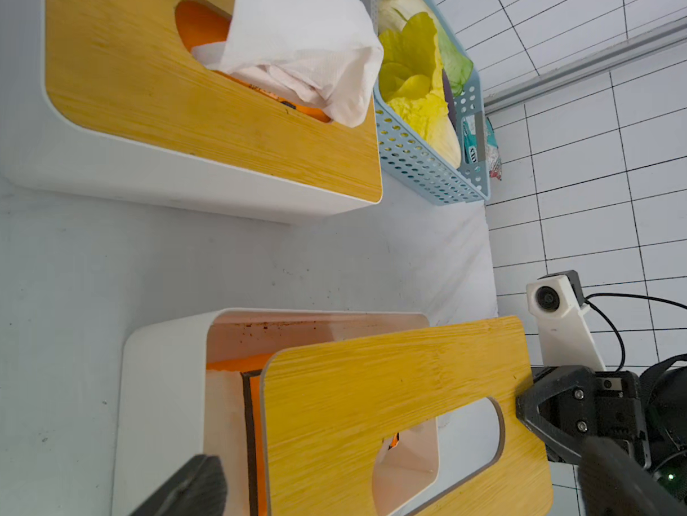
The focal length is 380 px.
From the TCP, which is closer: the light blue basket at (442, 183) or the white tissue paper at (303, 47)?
That would be the white tissue paper.

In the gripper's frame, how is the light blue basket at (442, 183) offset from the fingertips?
In the tool frame, the offset from the fingertips to the light blue basket at (442, 183) is 8.4 cm to the right, 6.6 cm down and 43.5 cm forward.

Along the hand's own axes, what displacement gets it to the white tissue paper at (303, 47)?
Shift 3.8 cm to the left, 8.8 cm up and 14.5 cm forward.

